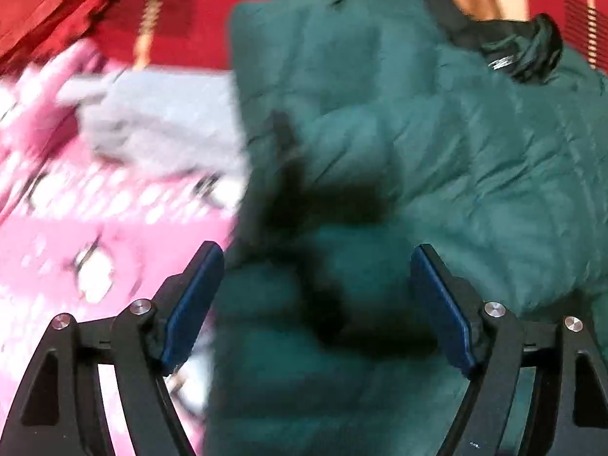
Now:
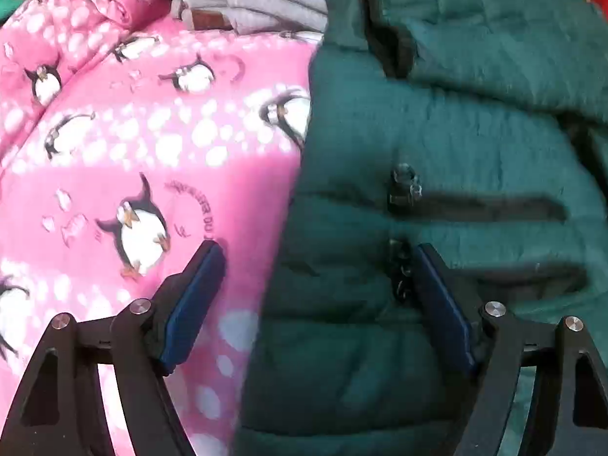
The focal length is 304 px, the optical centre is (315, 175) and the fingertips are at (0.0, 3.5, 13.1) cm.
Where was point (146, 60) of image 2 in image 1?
[52, 223]
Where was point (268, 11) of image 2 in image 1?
[172, 159]
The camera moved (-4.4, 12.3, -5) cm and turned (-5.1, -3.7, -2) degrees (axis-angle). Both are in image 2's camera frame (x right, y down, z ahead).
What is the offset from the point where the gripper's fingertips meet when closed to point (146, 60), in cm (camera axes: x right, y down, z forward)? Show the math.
Same point in image 1: (52, 223)
Lens distortion: too large to triangulate
Estimated depth ≈ 23.9 cm
Right of the camera ≈ -16.0 cm
Down from the camera ≈ -10.8 cm
From the fingertips = (right, down, depth) − fingertips = (-16.0, -10.8, 23.9) − (0.0, 3.5, 13.1) = (-16.0, -14.3, 10.8) cm
Is that point where the fingertips would close? no
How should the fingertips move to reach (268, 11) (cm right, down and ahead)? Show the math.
Same point in image 1: (172, 159)
Lens distortion: too large to triangulate
Estimated depth ≈ 25.6 cm
Right of the camera ≈ -4.4 cm
Down from the camera ≈ -15.5 cm
From the fingertips = (right, down, depth) − fingertips = (-4.4, -15.5, 25.6) − (0.0, 3.5, 13.1) = (-4.4, -19.0, 12.5) cm
Is that point where the fingertips would close? no
